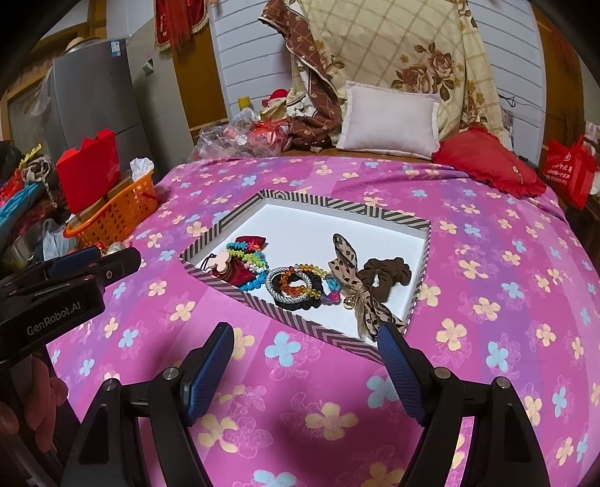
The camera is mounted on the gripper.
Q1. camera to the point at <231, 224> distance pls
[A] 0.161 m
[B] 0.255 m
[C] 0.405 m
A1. [C]

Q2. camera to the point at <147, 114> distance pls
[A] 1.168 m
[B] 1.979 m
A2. [A]

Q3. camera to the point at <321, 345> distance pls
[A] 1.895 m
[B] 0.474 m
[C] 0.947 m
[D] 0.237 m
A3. [D]

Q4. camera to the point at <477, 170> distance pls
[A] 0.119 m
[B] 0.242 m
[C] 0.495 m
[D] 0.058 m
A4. [C]

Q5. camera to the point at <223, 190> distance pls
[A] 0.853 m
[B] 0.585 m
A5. [B]

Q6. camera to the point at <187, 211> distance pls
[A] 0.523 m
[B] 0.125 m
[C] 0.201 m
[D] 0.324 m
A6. [A]

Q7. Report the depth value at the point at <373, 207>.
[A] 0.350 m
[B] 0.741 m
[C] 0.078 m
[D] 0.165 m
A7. [A]

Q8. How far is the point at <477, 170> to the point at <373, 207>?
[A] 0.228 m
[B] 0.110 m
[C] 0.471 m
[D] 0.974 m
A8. [C]

